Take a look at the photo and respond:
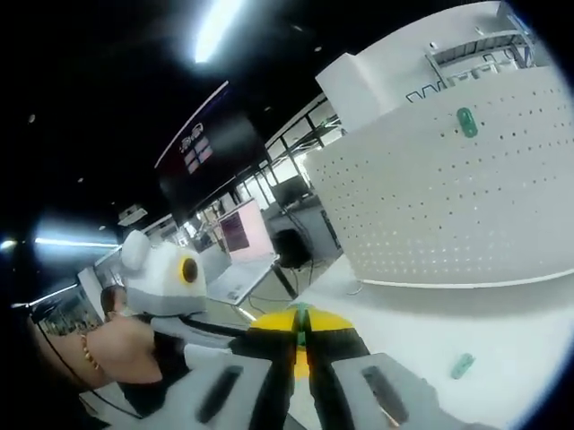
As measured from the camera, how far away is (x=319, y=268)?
269.9 centimetres

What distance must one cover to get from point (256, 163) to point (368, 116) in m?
2.385

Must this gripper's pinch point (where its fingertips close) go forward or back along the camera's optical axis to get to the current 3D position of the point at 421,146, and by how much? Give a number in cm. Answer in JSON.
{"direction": "forward", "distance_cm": 11.4}

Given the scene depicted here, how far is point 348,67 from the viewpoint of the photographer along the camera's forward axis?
2.016 m

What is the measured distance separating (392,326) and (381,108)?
2652 mm

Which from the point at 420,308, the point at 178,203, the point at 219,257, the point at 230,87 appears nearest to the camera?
the point at 420,308

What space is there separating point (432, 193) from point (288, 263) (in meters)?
2.691

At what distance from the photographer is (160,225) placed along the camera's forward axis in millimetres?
5114

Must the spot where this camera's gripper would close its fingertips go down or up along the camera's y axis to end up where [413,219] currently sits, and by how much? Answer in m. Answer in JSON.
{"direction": "up", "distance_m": 0.057}

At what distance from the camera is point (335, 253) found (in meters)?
2.869

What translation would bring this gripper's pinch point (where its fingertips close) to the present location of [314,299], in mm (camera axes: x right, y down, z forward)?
(33, 185, 409)

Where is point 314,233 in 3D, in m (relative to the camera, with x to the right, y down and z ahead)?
(0.218, 0.198, 2.795)

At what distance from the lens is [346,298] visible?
47.0 centimetres

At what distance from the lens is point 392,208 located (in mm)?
337

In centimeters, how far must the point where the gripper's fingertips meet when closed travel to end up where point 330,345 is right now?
6.2

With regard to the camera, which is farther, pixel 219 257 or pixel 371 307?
pixel 219 257

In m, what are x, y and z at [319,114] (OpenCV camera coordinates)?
(0.428, -2.254, 3.584)

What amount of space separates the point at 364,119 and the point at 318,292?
100.42 inches

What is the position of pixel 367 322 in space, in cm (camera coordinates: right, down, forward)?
(14.9, 22.5, 35.6)

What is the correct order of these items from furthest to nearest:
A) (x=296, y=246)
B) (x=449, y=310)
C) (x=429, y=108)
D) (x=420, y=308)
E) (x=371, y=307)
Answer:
(x=296, y=246) > (x=371, y=307) > (x=420, y=308) > (x=449, y=310) > (x=429, y=108)

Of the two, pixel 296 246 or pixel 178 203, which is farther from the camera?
pixel 296 246

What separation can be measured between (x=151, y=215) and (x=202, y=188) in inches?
226.56

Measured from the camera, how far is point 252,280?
2.006 ft

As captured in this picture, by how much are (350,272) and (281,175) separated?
5034 mm

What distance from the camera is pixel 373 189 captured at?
13.75 inches

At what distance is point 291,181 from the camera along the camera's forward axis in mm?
3122

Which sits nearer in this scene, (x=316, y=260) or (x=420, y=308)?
(x=420, y=308)
